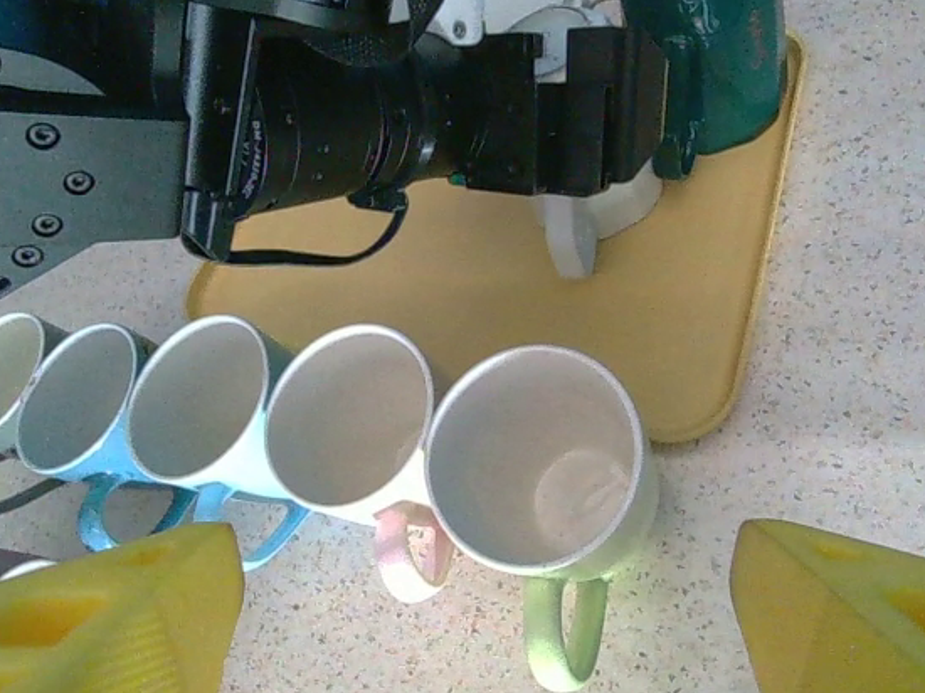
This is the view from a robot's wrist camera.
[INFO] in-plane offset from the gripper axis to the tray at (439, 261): left: 25 mm, down: 86 mm
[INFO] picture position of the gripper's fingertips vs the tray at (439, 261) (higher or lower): lower
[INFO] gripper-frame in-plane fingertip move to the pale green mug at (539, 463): right: 30 mm, down: 143 mm
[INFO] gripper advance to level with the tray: 322 mm
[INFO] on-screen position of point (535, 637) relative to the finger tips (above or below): below
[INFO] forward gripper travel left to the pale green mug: 194 mm
